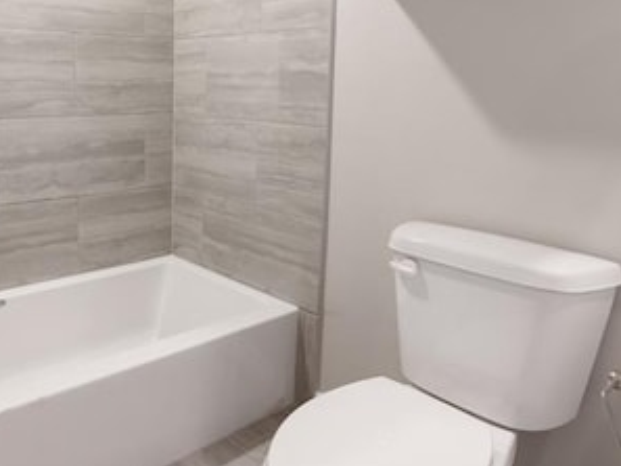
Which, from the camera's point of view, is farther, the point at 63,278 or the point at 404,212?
the point at 63,278

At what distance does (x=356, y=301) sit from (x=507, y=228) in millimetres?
577

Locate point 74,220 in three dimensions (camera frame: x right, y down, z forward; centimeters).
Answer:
(-95, -5, 224)

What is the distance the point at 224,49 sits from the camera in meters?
2.18

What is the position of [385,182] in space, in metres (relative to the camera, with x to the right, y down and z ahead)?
(0.21, -0.16, 1.84)

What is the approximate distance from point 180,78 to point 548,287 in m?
1.65

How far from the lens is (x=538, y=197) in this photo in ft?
5.07

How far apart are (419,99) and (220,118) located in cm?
86

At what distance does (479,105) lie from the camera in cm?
159

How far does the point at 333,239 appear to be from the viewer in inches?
79.1

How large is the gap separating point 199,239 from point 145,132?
51 centimetres

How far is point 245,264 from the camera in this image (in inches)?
90.7

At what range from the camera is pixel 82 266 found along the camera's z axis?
2313 mm

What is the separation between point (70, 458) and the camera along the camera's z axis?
159 centimetres

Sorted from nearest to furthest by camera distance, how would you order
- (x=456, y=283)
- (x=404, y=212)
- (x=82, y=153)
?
(x=456, y=283), (x=404, y=212), (x=82, y=153)

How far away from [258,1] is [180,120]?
0.65m

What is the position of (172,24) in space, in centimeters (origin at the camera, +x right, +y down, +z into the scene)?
(-59, -90, 235)

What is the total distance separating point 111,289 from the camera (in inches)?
93.3

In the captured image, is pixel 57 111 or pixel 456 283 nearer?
pixel 456 283

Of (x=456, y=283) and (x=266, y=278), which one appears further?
(x=266, y=278)

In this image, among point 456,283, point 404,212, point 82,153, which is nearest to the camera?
point 456,283

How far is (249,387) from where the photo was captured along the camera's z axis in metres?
2.07

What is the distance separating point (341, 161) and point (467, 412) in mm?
802
